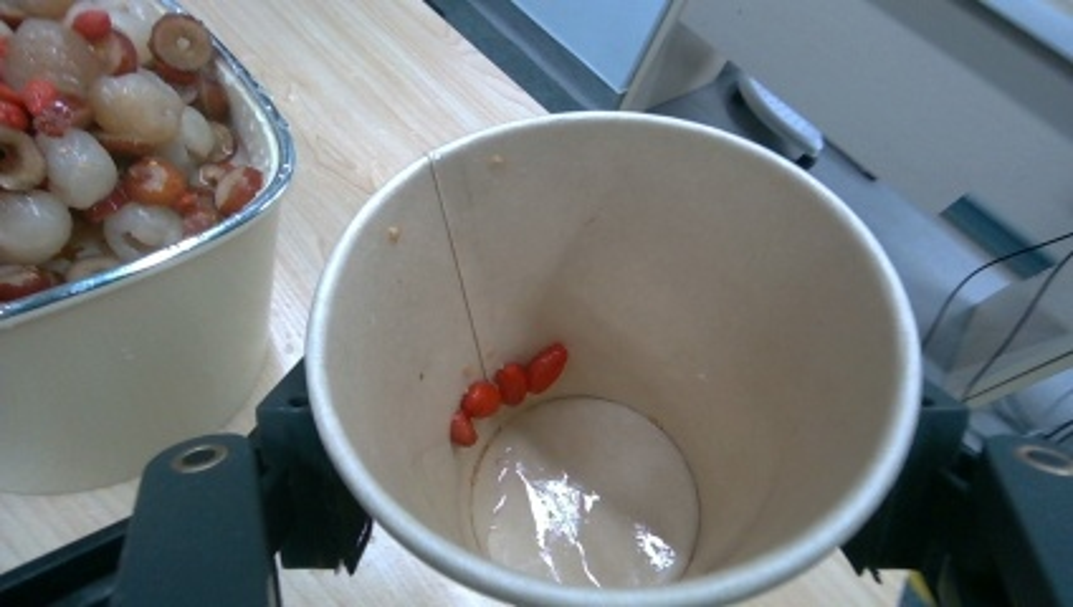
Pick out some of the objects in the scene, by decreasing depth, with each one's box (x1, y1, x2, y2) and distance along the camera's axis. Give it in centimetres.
- white food container: [0, 43, 294, 493], 16.2 cm
- red goji berry: [23, 78, 61, 116], 13.6 cm

